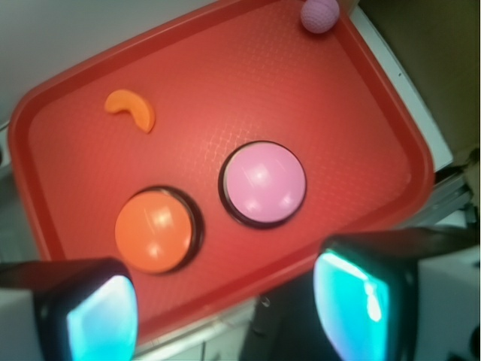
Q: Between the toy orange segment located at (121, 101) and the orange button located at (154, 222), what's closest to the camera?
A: orange button
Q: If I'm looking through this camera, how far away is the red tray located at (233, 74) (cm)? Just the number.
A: 27.3
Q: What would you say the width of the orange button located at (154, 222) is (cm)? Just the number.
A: 7.3
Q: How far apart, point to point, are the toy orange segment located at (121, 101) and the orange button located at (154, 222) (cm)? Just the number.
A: 13.8
